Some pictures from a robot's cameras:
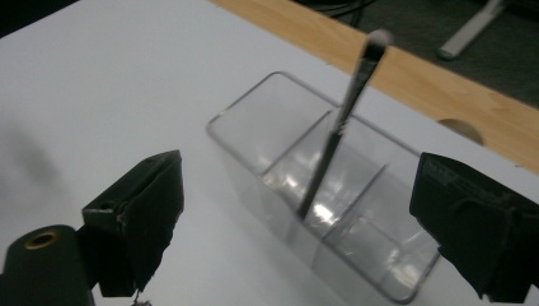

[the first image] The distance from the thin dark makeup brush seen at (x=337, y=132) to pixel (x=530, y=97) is 1367 mm.
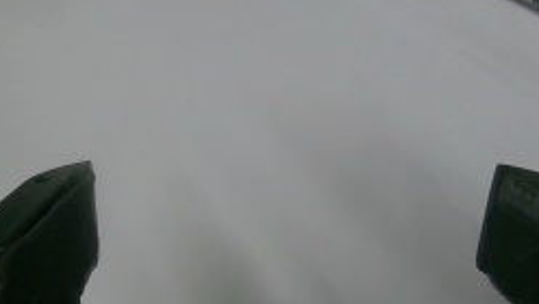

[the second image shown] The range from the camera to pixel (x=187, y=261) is 159 mm.
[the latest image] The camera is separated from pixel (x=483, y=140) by 176 mm.
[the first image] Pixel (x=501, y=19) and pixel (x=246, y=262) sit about 1722 mm from each other.
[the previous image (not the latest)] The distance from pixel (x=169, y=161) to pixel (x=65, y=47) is 410 mm.
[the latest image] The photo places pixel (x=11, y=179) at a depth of 188 mm.
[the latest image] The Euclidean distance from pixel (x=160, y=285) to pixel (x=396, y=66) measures 129 mm.
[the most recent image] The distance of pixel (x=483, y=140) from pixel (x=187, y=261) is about 114 mm.
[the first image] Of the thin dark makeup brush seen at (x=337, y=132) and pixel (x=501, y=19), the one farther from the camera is pixel (x=501, y=19).
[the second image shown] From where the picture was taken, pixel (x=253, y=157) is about 182 mm away.
